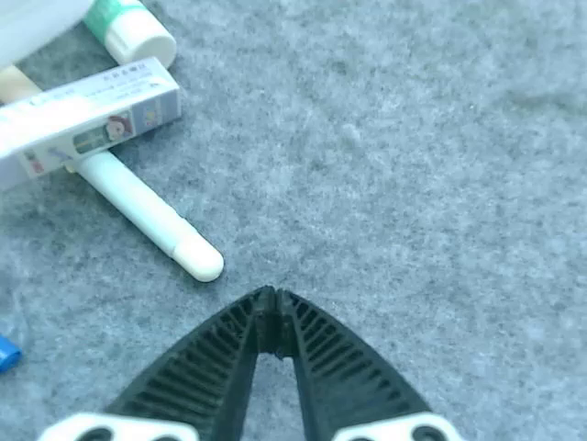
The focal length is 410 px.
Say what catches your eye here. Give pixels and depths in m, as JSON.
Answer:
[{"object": "green-capped tube", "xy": [128, 31], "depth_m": 0.129}]

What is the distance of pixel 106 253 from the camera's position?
0.449 feet

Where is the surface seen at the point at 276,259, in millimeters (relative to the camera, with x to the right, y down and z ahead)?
(-10, 13, 138)

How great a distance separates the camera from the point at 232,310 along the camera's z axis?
11.3 centimetres

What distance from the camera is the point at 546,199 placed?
144 millimetres

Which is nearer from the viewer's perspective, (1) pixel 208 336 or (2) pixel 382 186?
(1) pixel 208 336

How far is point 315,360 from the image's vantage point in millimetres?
96

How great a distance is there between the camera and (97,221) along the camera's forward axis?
0.454ft

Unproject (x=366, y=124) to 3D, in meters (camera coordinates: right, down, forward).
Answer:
(0.022, -0.034, 0.146)

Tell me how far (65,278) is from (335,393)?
0.099 m

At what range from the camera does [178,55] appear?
14.7 centimetres

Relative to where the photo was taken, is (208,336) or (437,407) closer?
(208,336)

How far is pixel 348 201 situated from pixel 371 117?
0.104 ft

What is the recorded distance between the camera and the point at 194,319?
5.28 inches

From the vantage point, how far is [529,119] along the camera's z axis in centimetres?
14.8

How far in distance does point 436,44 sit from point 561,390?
126 mm

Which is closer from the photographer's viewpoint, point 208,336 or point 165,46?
point 208,336

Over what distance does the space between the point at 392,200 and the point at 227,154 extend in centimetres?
5.9
